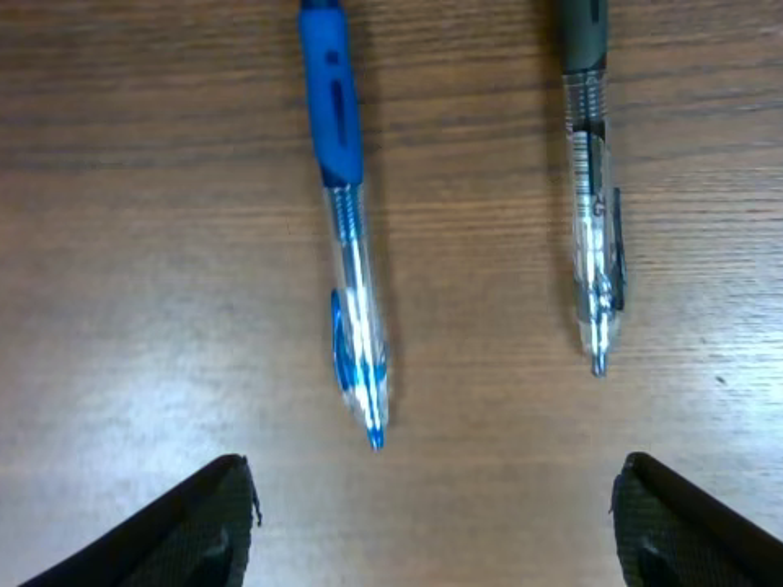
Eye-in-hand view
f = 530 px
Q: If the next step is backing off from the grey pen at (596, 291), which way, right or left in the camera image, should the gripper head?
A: Left.
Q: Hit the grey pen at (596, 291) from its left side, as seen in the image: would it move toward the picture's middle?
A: No.
